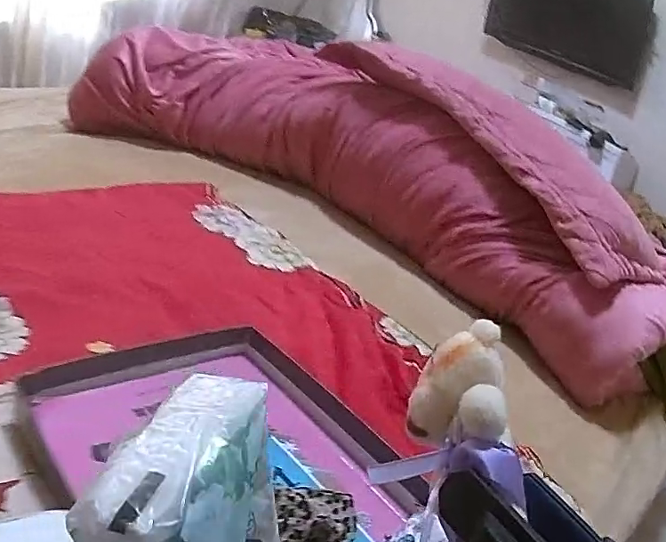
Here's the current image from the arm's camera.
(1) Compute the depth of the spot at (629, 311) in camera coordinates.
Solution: 629 mm
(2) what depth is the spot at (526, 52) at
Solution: 2355 mm
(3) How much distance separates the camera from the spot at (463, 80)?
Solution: 862 mm
